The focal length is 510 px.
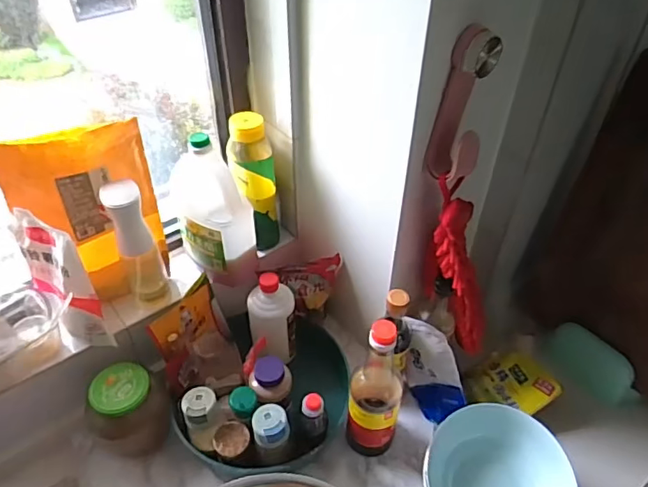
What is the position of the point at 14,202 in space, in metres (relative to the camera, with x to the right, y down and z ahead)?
(-0.409, -0.054, 0.674)

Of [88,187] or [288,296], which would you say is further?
[288,296]

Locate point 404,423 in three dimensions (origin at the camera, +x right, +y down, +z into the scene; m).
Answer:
(0.136, 0.305, 0.861)

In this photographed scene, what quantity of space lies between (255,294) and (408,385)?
0.309m

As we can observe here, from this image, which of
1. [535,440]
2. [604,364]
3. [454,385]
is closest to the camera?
[535,440]

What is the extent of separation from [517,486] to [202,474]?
470mm

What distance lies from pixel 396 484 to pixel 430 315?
263 millimetres

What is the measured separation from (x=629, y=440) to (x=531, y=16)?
2.493 ft

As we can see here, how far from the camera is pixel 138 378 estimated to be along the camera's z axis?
760mm

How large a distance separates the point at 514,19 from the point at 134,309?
70.0 cm

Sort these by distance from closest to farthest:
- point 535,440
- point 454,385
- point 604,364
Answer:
point 535,440, point 454,385, point 604,364

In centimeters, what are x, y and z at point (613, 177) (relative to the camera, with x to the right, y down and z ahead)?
(47.0, -10.6, 82.6)

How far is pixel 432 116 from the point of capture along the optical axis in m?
0.615

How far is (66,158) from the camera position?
668 mm

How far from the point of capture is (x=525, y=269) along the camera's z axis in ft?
3.241

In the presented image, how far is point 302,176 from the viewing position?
0.842 m

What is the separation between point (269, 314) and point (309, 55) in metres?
0.383

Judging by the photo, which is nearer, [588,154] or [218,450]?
[218,450]

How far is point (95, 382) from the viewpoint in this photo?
0.748m

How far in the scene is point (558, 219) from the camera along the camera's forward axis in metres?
0.915

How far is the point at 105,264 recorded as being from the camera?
79.0 cm

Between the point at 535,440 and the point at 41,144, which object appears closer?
the point at 41,144

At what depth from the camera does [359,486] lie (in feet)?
2.563
